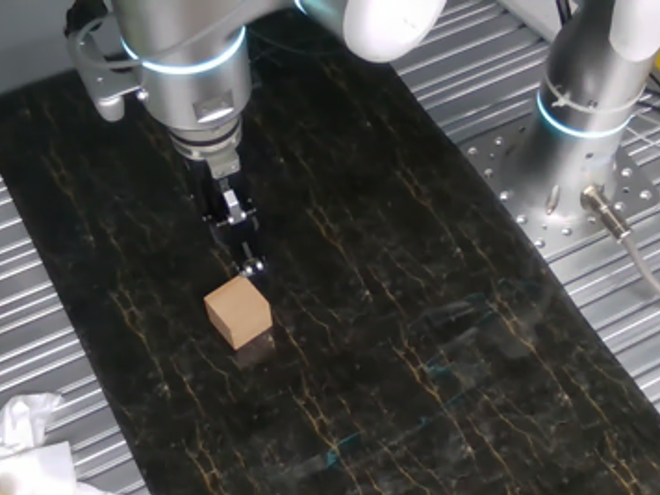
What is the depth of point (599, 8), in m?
0.918
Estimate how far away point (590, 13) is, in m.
0.940
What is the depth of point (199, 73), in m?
0.690
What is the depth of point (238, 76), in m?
0.722
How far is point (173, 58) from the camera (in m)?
0.667
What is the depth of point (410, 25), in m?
0.643
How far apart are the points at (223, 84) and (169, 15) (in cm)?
8.9
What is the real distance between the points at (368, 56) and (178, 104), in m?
0.172
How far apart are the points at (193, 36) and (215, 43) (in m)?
0.023
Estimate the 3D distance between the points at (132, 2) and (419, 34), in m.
0.216
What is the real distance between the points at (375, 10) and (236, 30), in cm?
13.4
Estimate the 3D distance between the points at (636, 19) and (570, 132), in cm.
20.0
